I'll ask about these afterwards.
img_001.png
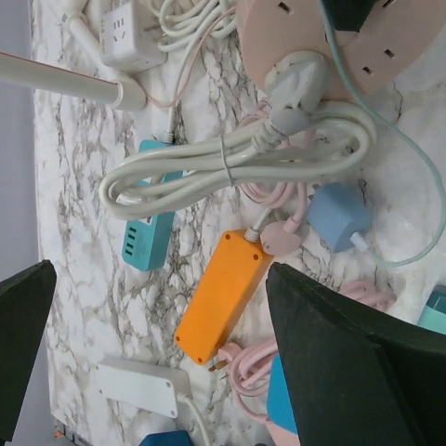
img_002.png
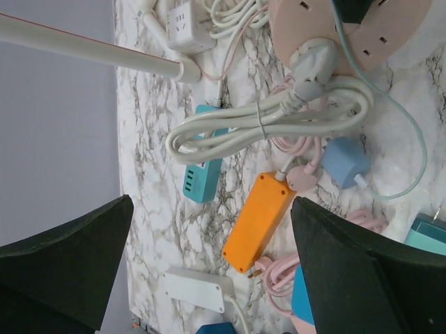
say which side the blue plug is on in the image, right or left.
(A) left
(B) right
B
